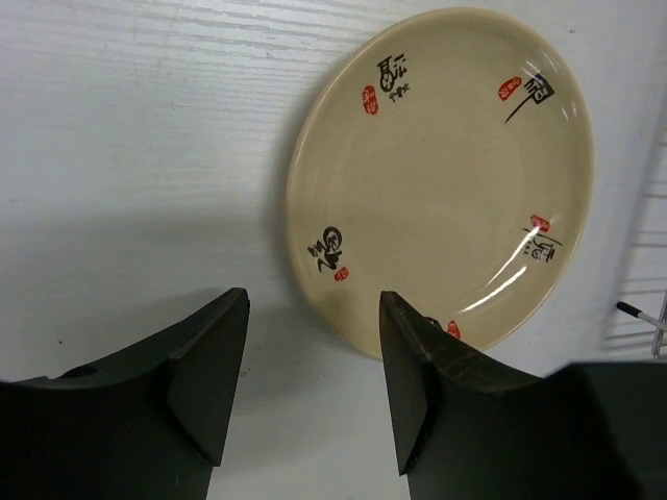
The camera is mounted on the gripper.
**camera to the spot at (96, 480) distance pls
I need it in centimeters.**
6.0 cm.

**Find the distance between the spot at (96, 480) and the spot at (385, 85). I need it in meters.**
0.153 m.

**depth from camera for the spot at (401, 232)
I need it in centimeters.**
18.4 cm.

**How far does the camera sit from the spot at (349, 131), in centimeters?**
16.1 cm.

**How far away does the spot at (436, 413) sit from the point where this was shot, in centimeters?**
6.8 cm.

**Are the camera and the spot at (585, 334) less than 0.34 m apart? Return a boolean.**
True

